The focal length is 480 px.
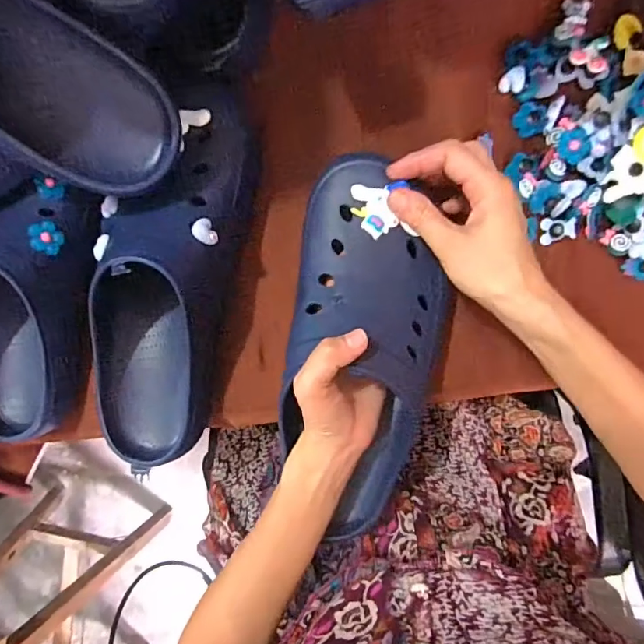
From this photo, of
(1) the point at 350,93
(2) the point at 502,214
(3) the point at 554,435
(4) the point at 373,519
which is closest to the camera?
(2) the point at 502,214

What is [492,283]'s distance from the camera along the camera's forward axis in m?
0.326

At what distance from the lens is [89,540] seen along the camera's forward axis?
92.6 cm

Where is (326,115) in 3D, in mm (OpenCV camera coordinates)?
(2, -169, 435)

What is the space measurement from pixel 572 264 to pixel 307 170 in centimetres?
23.4

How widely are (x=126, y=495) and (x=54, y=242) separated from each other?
0.930 m

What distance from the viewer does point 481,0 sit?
43.2 centimetres

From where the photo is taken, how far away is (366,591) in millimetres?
332

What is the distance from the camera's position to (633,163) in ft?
1.276

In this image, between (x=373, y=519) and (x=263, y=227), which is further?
(x=263, y=227)

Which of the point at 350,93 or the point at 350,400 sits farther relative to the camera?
the point at 350,93

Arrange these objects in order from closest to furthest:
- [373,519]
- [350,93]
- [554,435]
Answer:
[373,519] < [350,93] < [554,435]

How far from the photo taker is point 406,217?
35.4 centimetres

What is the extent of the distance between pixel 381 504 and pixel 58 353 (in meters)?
0.305

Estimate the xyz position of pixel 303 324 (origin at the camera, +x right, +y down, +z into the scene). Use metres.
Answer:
(-0.015, 0.005, 0.361)

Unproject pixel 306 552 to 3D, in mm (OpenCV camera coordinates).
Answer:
(-12, 183, 357)

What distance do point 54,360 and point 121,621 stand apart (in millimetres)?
1058

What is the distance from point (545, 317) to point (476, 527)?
0.725ft

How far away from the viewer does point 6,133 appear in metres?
0.292

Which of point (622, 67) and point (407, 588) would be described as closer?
point (407, 588)

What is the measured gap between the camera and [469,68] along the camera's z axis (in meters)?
0.436

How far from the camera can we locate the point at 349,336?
311 mm

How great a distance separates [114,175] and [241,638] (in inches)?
13.82
